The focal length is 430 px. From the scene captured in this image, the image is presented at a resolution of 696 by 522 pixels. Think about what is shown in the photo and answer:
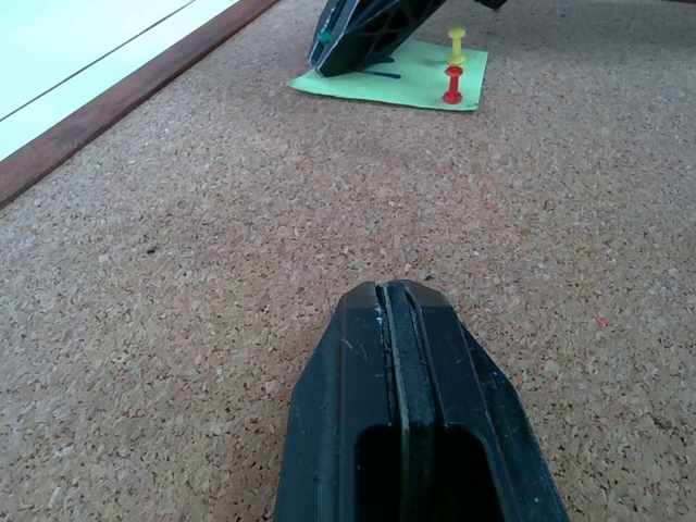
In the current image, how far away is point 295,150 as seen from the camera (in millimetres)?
149

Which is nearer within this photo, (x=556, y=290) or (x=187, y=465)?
(x=187, y=465)

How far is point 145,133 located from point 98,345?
8.9 cm

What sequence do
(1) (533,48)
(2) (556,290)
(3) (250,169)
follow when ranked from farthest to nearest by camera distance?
(1) (533,48), (3) (250,169), (2) (556,290)

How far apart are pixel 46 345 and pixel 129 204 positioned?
0.049 meters

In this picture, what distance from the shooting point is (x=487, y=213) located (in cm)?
12.8

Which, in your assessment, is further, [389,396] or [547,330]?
[547,330]

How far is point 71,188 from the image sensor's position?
0.140m

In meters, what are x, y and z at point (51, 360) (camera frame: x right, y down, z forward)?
(-0.070, 0.023, 0.101)

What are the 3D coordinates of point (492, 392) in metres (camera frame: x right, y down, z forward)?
(0.022, 0.020, 0.066)

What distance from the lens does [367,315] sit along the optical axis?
0.080 m

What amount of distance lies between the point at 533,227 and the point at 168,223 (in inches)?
4.25

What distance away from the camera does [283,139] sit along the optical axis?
0.504ft

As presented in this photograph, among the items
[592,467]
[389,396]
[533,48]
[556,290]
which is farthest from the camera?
[533,48]

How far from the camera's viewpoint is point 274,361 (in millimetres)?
100

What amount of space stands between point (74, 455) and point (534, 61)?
0.695ft

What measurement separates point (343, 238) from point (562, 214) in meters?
0.066

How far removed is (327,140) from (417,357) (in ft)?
0.338

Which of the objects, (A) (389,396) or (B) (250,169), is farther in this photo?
(B) (250,169)

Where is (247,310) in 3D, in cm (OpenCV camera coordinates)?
(-2.5, 1.2, 10.9)

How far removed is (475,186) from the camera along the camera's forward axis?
0.446ft

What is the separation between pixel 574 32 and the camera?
202mm

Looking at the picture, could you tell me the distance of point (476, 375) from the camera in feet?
0.221
